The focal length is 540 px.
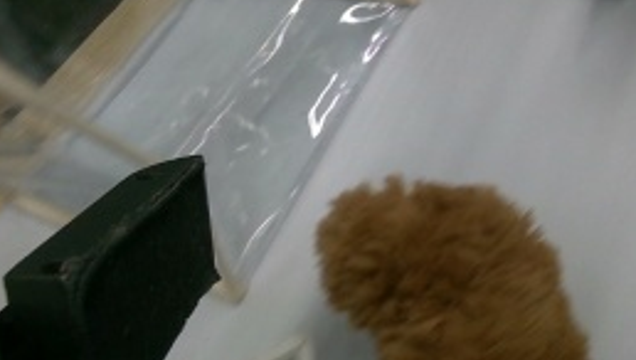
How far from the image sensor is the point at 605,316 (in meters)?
0.246

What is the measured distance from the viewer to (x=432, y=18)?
37.6cm

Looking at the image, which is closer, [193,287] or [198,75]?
[193,287]

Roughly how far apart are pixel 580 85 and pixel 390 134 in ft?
0.404

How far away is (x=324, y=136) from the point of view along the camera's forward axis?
354 millimetres

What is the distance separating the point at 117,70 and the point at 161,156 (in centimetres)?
11.1

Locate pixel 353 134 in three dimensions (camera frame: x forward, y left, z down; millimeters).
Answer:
(348, -24, -30)

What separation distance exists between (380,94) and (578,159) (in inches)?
5.26

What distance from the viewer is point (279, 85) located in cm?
39.0

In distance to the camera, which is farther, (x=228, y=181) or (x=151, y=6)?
(x=151, y=6)

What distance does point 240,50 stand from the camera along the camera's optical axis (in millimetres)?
420

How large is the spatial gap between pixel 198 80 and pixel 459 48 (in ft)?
0.648

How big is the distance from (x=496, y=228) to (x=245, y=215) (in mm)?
198

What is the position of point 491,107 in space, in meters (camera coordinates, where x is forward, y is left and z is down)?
(0.324, -0.110, -0.046)

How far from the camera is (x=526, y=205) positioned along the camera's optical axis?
286mm

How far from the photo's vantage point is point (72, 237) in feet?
0.238

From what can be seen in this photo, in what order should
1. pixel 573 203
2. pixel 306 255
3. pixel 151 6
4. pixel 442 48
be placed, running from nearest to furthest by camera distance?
pixel 573 203 → pixel 306 255 → pixel 442 48 → pixel 151 6

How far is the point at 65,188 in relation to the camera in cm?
40.4

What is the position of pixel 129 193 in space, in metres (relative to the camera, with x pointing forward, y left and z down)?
(0.085, 0.028, 0.002)

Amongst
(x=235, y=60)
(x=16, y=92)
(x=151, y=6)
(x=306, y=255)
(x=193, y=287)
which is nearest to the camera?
(x=193, y=287)

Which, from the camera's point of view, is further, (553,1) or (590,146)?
(553,1)

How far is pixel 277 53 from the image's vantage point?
0.407 meters

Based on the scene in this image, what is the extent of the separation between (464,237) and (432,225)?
12 mm
